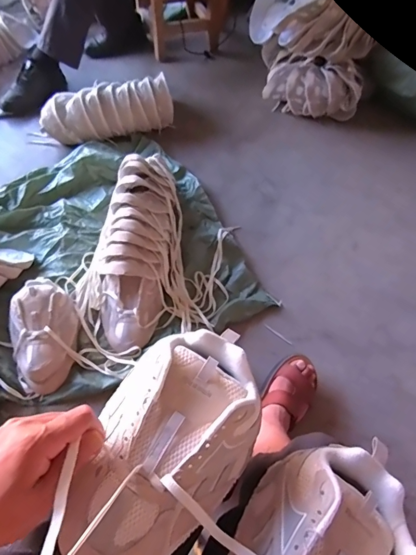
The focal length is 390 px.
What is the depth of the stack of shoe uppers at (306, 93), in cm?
137.0
